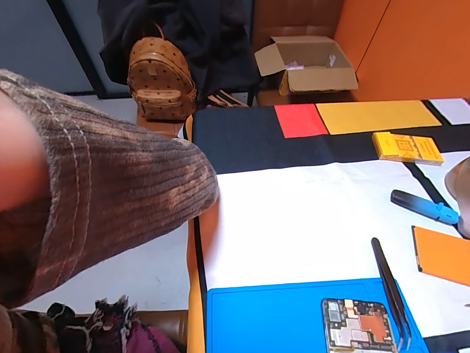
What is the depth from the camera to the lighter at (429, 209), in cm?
33.0
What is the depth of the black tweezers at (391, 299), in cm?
26.6
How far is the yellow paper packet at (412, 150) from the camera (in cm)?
40.1
